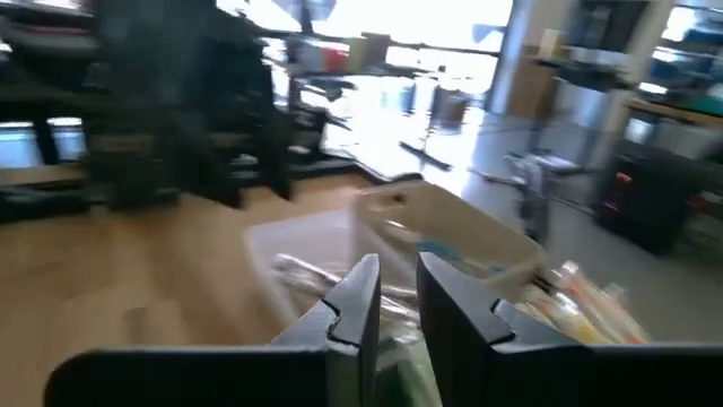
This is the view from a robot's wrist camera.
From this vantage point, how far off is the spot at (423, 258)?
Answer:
101 millimeters
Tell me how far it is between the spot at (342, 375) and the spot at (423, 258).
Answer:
63 millimeters
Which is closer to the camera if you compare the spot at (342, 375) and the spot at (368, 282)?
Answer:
The spot at (342, 375)
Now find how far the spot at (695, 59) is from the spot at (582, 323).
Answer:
3395 millimeters
